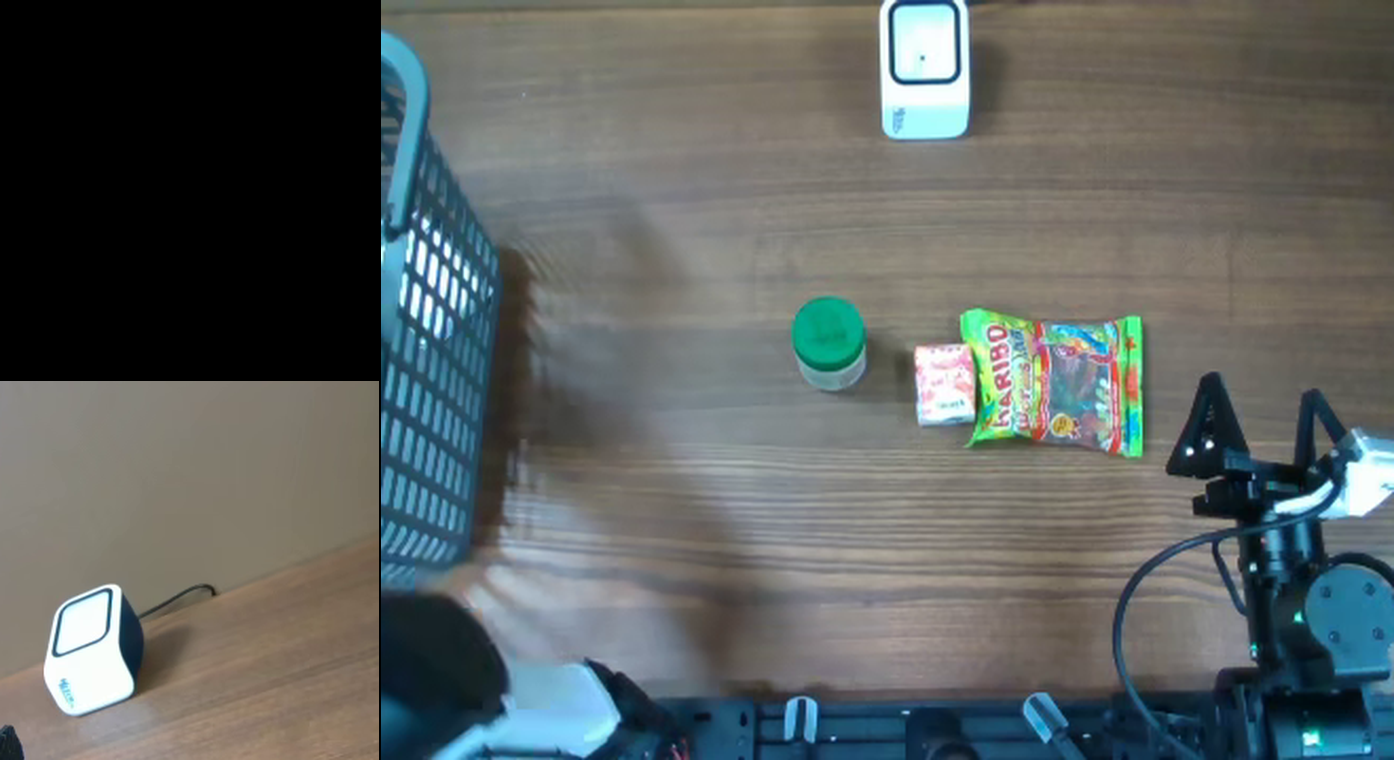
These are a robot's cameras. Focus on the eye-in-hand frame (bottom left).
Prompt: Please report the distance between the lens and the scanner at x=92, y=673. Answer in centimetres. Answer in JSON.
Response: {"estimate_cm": 51.2}

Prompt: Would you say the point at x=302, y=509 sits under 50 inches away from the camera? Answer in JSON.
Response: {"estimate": true}

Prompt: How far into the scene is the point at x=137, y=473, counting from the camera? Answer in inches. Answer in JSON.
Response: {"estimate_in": 23.5}

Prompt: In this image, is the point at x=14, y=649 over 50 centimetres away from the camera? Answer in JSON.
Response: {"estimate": true}

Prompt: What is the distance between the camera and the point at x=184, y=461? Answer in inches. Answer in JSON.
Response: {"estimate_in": 23.0}

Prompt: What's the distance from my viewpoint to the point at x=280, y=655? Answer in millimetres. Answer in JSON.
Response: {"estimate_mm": 459}

